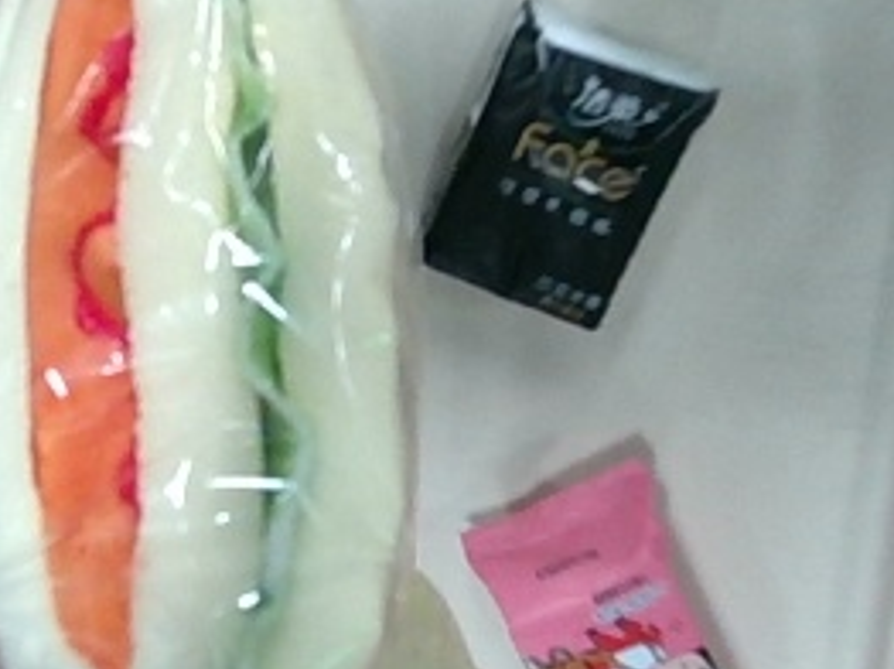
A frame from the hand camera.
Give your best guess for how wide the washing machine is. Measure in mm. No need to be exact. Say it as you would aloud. can't see any washing machine
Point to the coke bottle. no coke bottle in this image
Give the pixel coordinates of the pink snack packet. <626, 636>
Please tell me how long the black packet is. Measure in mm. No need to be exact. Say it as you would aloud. seventy-one millimetres
